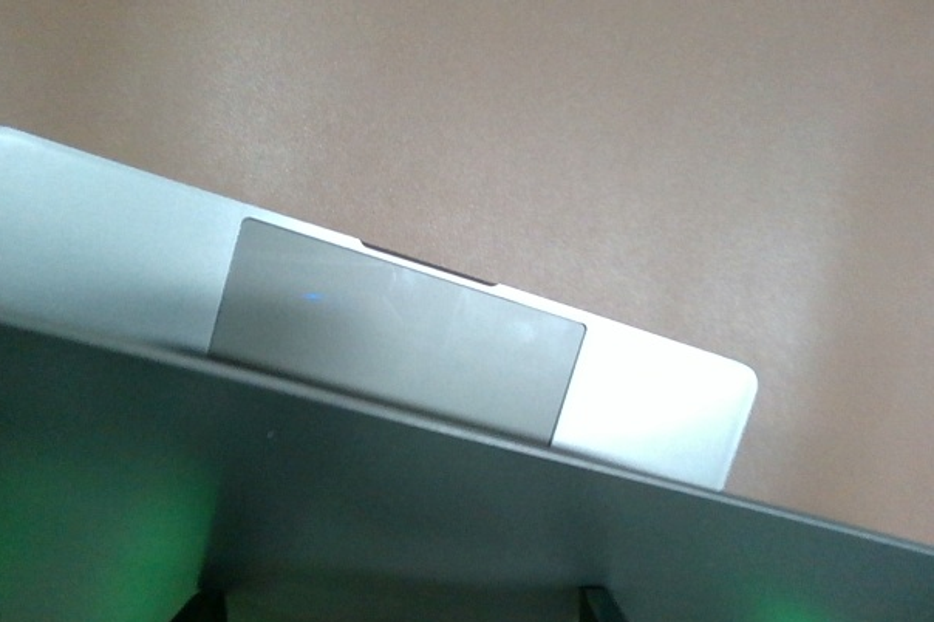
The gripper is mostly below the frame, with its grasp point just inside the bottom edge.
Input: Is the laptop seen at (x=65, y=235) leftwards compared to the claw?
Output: yes
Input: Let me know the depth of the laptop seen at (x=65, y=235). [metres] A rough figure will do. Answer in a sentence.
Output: The distance from the camera to the laptop seen at (x=65, y=235) is 0.20 meters.
